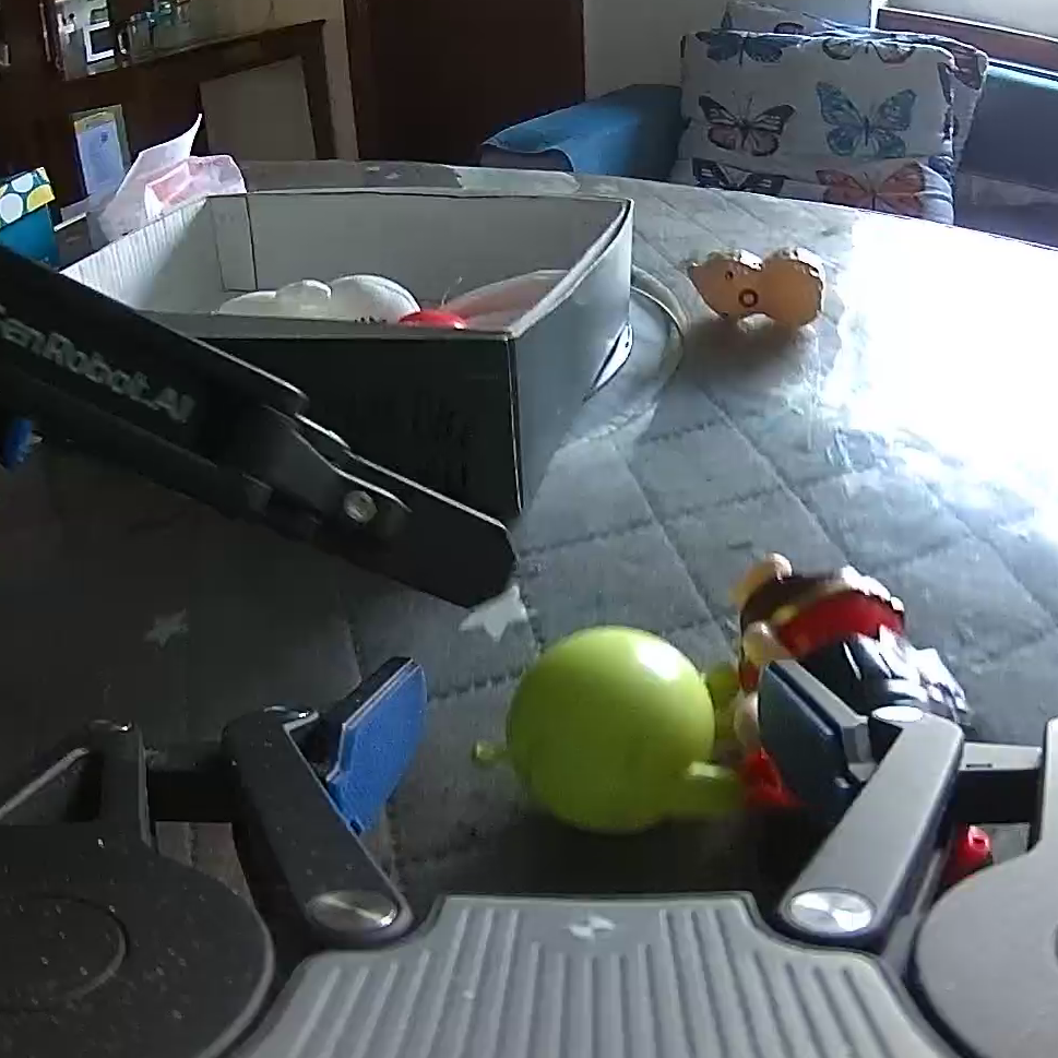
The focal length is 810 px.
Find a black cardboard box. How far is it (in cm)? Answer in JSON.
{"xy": [460, 408], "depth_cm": 27.6}
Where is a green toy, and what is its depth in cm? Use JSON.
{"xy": [611, 714], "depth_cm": 17.9}
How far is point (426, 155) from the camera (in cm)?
260.6
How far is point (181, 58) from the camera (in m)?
1.968
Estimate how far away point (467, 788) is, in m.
0.206
